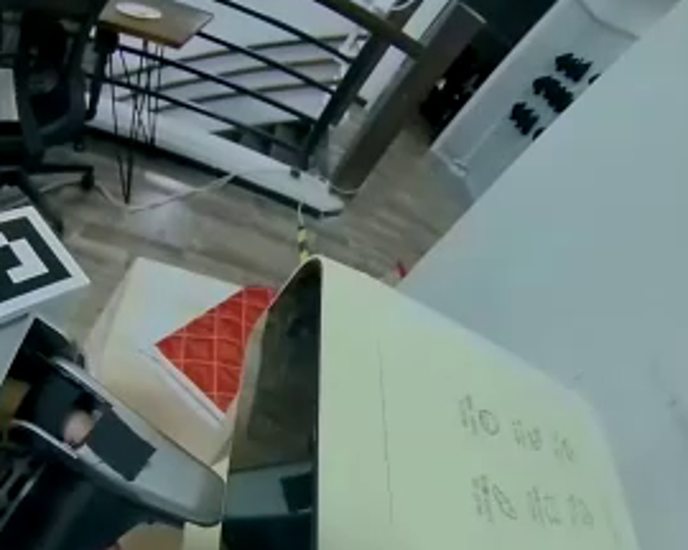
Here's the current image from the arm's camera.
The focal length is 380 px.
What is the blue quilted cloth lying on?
The quilted item is red, not blue; it's on a pale, box-like surface.
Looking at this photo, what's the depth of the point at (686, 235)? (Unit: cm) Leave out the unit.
47.4
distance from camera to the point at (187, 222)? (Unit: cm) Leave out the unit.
173.0
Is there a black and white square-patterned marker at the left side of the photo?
Yes, part of a black and white marker is visible at the left edge.
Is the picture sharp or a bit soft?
It is a bit soft, with fine details blurred.
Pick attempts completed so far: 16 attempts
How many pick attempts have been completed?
16 attempts have been completed so far.
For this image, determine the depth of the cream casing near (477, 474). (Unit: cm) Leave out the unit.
13.2
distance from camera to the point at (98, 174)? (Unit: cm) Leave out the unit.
167.5
